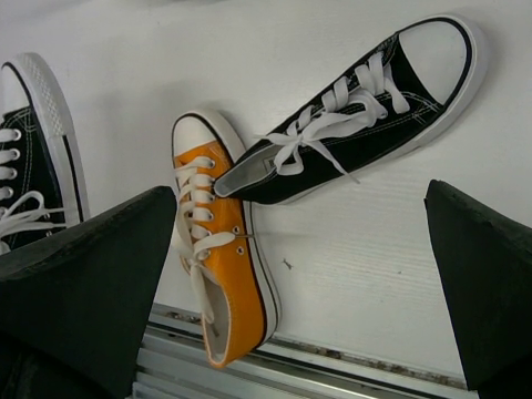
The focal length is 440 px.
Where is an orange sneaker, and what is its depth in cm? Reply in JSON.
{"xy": [222, 249], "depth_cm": 40.4}
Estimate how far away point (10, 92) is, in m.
0.387
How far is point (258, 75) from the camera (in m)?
0.460
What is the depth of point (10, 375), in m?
0.070
